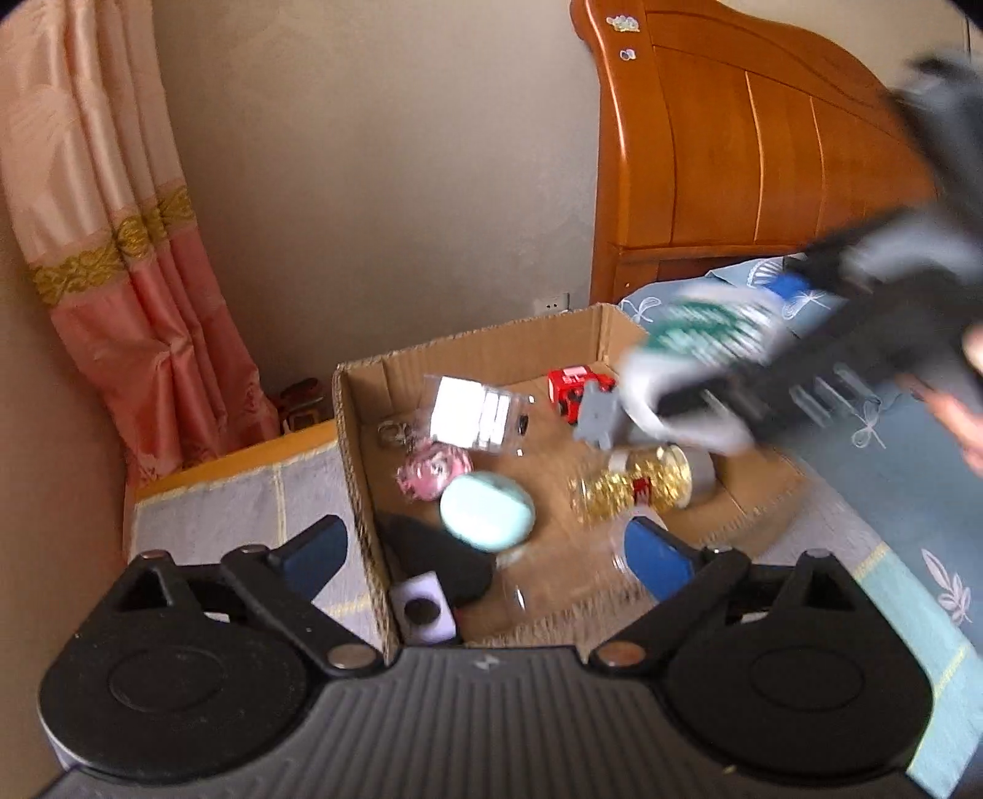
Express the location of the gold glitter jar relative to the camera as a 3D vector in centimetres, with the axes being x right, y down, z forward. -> (9.2, 4.4, 26.3)
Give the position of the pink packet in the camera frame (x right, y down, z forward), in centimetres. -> (-3.5, 3.9, 30.3)
